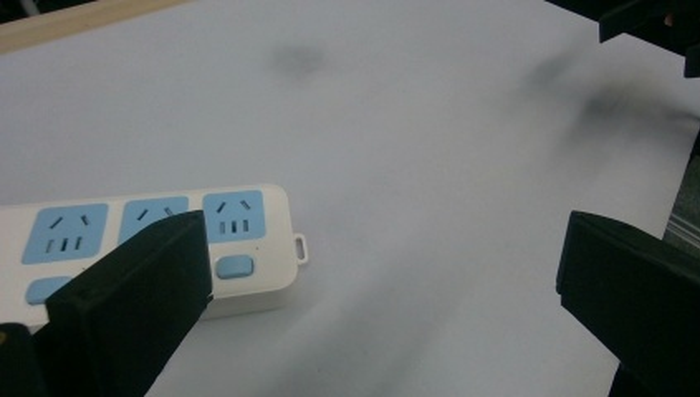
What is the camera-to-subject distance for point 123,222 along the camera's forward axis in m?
0.196

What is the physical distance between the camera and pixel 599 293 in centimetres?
7.4

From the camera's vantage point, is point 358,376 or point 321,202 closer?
point 358,376

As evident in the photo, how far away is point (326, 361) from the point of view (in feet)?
0.649

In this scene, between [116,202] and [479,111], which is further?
[479,111]

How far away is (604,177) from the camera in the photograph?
31.4 centimetres

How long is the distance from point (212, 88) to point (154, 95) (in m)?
0.047

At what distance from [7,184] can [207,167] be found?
12.5 centimetres

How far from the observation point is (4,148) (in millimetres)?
253

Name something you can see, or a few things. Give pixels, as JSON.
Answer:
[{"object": "power strip", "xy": [196, 205]}]

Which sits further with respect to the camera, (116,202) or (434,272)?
(434,272)

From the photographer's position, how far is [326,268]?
9.06 inches

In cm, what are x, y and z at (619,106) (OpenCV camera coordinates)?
(29.0, -9.9, 38.2)

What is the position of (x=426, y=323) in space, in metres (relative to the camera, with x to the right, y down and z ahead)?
(0.046, 0.076, 0.217)

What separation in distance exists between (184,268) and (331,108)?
0.263 metres

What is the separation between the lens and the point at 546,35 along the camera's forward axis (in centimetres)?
45.7

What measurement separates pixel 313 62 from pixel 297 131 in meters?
0.102

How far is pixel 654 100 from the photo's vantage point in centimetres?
40.0
